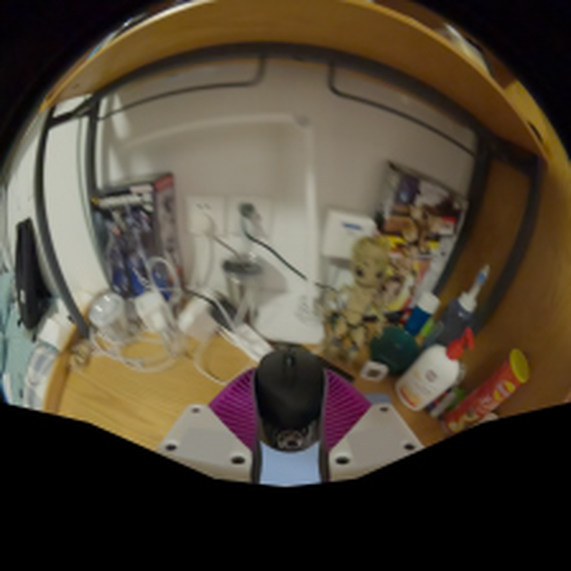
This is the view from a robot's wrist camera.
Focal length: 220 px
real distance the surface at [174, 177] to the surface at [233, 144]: 0.139m
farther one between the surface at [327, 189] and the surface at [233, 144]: the surface at [327, 189]
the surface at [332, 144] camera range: 0.340m
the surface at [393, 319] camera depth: 0.515m
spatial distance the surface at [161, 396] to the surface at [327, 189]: 0.496m
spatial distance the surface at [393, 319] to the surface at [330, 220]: 0.308m
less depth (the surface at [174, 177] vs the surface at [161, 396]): the surface at [161, 396]
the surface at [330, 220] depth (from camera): 0.391m
